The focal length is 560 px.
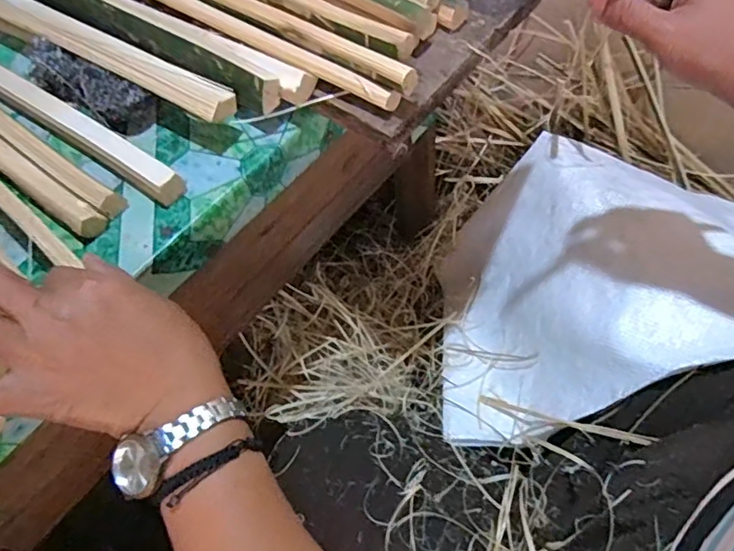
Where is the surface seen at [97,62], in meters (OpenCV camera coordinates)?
(-0.195, -0.153, 0.435)

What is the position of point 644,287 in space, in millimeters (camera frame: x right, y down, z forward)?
(246, 12, 483)

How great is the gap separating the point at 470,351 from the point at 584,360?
157 mm

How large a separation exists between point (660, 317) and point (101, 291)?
0.42 m

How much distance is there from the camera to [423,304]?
0.72 meters

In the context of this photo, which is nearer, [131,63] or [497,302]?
[131,63]

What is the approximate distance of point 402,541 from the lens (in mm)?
423

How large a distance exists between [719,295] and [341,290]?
1.484ft

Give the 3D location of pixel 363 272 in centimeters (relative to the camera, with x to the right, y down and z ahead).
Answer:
(-0.2, -0.2, 74.6)

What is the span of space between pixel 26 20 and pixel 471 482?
0.51 m

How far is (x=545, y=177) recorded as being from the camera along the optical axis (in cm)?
61.8

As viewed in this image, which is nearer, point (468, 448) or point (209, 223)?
point (209, 223)

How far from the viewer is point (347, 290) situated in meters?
0.75

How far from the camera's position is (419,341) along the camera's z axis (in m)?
0.65

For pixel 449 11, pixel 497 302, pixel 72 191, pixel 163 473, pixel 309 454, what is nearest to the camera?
pixel 163 473

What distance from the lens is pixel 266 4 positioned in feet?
1.43

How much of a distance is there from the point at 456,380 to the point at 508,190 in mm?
235

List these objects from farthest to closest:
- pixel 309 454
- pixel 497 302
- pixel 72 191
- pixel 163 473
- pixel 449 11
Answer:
1. pixel 497 302
2. pixel 309 454
3. pixel 449 11
4. pixel 72 191
5. pixel 163 473

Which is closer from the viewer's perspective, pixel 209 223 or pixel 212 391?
pixel 212 391

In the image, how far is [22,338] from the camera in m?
0.28

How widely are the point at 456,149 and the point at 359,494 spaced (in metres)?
0.50

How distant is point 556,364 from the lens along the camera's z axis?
0.54 metres

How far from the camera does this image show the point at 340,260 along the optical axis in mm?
781
